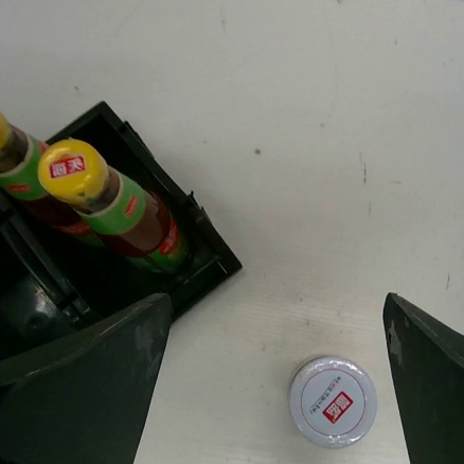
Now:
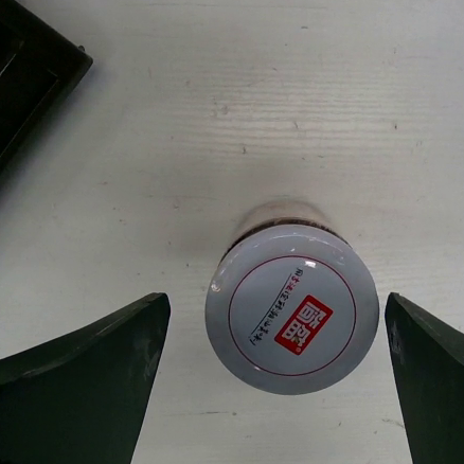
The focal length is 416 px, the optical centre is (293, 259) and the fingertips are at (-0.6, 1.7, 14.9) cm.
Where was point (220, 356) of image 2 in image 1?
[294, 419]
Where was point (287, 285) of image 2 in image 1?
[332, 384]
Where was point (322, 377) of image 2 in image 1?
[345, 439]
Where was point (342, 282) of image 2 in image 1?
[359, 386]
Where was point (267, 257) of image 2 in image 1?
[322, 369]
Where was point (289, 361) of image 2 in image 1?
[328, 427]
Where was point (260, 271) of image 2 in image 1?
[318, 376]
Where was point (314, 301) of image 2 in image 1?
[344, 394]
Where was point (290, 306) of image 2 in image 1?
[332, 396]
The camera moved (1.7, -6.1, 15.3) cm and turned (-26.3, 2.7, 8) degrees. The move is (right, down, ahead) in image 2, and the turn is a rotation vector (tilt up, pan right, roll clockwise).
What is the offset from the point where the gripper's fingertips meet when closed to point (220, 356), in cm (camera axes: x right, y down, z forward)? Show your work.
Same point in image 1: (294, 419)
Lens distortion: small
Without the rotation = (294, 419) rotated by (26.3, -2.7, -8) degrees = (283, 221)
Disparity in y = 221 − 356 = -135 px
Pixels from centre = 221 − 259 = -38 px
Depth = (focal length × move down − pixels from centre × move ahead) ÷ disparity = (416 × (-6.1) − (-38) × 15.3) ÷ (-135) = (-2537.6 − (-581.4)) ÷ (-135) = -1956.2 ÷ (-135) = 14.5 cm
Right of the camera = (x − centre x) × depth ÷ focal length = (220 − 293) × 14.5 ÷ 416 = -2.5 cm
Down from the camera = (y − centre y) × depth ÷ focal length = (356 − 259) × 14.5 ÷ 416 = 3.4 cm
From the fingertips = (right, down, depth) − fingertips = (-2.5, 3.4, 14.5) − (-0.6, 1.7, 14.9) = (-1.9, 1.7, -0.4) cm
Is that point where the fingertips would close? yes
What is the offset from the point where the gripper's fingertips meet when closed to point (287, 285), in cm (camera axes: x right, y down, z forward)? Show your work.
Same point in image 1: (332, 384)
Lens distortion: small
Without the rotation = (332, 384) rotated by (26.3, -2.7, -8) degrees = (314, 184)
Disparity in y = 184 − 285 = -101 px
Pixels from centre = 184 − 259 = -75 px
Depth = (focal length × move down − pixels from centre × move ahead) ÷ disparity = (416 × (-6.1) − (-75) × 15.3) ÷ (-101) = (-2537.6 − (-1147.5)) ÷ (-101) = -1390.1 ÷ (-101) = 13.8 cm
Right of the camera = (x − centre x) × depth ÷ focal length = (287 − 293) × 13.8 ÷ 416 = -0.2 cm
Down from the camera = (y − centre y) × depth ÷ focal length = (285 − 259) × 13.8 ÷ 416 = 0.9 cm
From the fingertips = (right, down, depth) − fingertips = (-0.2, 0.9, 13.8) − (-0.6, 1.7, 14.9) = (0.4, -0.8, -1.1) cm
Is that point where the fingertips would close? maybe
